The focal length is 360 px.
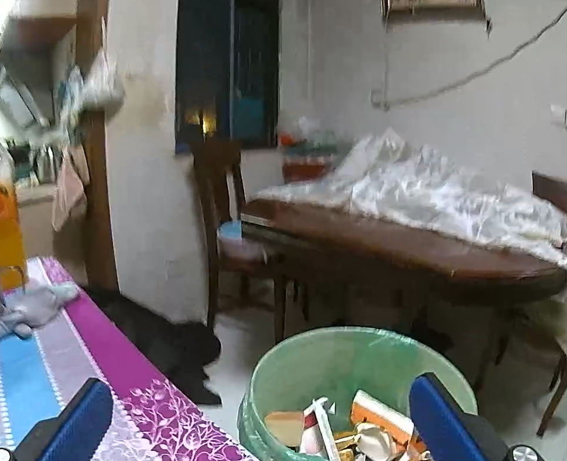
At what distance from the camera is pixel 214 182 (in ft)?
5.834

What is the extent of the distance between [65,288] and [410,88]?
1.891m

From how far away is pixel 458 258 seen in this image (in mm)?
707

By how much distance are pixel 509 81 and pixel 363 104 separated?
87.6 cm

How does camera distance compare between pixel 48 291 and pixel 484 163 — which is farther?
pixel 484 163

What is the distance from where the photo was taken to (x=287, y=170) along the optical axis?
218.9 centimetres

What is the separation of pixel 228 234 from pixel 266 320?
0.600 meters

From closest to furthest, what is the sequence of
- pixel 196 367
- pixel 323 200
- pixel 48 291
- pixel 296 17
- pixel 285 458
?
pixel 285 458 < pixel 48 291 < pixel 323 200 < pixel 196 367 < pixel 296 17

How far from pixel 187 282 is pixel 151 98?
95.1 cm

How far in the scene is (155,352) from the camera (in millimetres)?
1323

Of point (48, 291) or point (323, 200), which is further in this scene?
point (323, 200)

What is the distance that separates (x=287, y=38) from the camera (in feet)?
7.102

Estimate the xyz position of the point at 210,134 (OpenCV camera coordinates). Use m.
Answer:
(-0.383, -0.524, 1.884)

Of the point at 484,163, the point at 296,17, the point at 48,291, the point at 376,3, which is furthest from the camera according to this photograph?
the point at 296,17

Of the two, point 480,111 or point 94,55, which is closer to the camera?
point 94,55

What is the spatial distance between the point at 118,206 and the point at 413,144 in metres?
1.521

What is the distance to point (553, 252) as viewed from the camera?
756 millimetres

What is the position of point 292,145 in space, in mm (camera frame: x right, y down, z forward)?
(54, -507, 2127)

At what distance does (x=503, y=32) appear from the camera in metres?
1.369

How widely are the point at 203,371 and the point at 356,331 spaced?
3.899 feet

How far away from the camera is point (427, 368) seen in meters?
0.399

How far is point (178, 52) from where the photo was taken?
5.276 feet

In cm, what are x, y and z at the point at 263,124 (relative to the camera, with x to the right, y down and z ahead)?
(-12.1, -67.4, 221.4)
